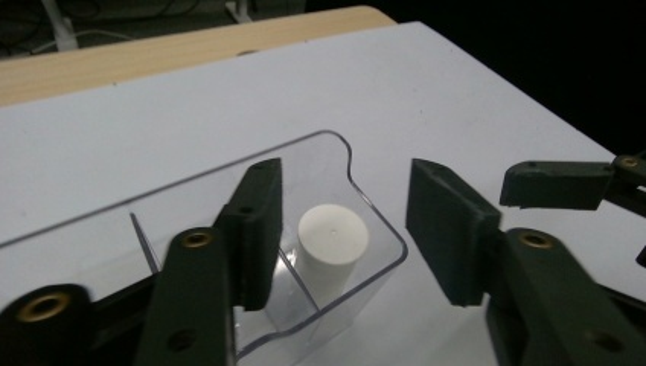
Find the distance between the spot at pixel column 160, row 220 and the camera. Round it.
Roughly 0.12 m.
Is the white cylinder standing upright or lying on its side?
Standing upright
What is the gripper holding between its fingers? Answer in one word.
Nothing
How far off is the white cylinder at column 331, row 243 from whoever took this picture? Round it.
Roughly 0.12 m.
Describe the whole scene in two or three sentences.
Black gripper fingers reach over a clear plastic container with dividers, and a white cylinder stands in one of its compartments. The container is on a white surface with a pale wood-coloured strip behind it. The background is dim, with some cables and metal legs visible at the upper left.
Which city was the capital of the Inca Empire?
Cusco was the capital of the Inca Empire.
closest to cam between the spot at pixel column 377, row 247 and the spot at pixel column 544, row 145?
The spot at pixel column 377, row 247.
